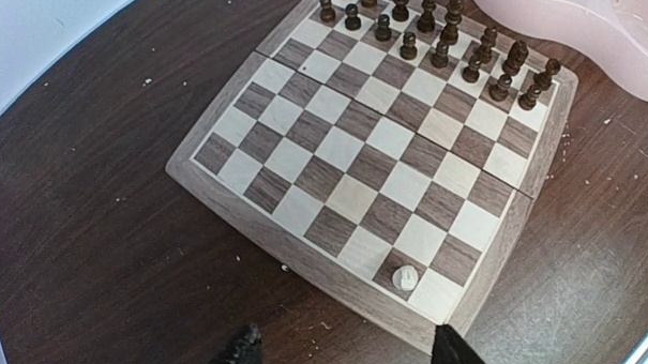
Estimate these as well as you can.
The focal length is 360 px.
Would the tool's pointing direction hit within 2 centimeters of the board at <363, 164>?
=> no
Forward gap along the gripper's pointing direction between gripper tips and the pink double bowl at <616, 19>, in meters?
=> The forward offset of the pink double bowl at <616, 19> from the gripper's fingertips along the gripper's axis is 0.263 meters.
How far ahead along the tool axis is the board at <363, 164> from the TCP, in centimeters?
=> Counting only the direction the gripper points, the board at <363, 164> is ahead of the jaw tips by 19.4 centimeters.
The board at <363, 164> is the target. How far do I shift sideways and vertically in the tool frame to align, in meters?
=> To center the board at <363, 164> on the tool axis, the gripper moves 0.012 meters right and 0.036 meters down.
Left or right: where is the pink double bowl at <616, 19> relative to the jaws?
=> Horizontally, the pink double bowl at <616, 19> is offset from the gripper to the right.
